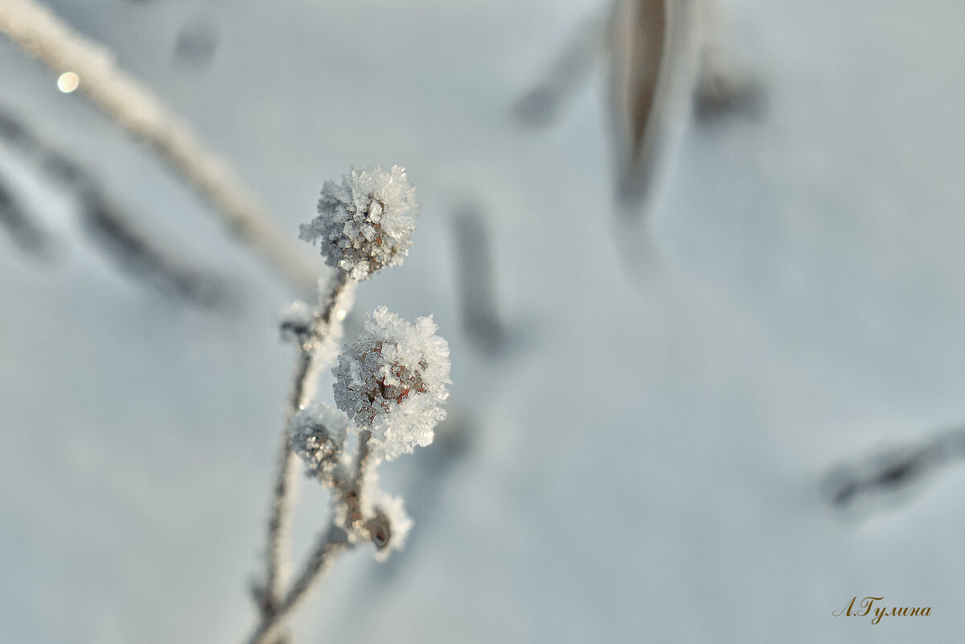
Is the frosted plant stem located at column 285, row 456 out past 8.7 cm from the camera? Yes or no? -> no
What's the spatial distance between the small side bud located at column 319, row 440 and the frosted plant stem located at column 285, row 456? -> 1.2 cm
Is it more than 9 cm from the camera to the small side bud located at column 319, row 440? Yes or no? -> no
